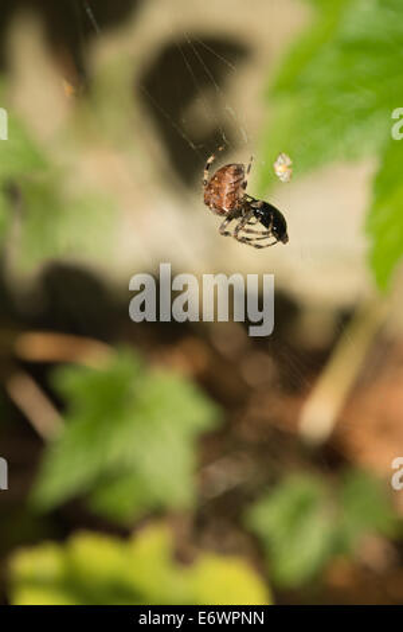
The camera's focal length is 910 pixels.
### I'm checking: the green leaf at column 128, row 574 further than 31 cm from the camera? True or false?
false

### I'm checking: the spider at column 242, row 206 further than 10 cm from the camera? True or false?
true

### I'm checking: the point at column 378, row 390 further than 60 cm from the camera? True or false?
false

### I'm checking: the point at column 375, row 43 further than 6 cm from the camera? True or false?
true

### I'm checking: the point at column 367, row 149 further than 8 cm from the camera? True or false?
true

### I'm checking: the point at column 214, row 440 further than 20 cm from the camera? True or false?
true

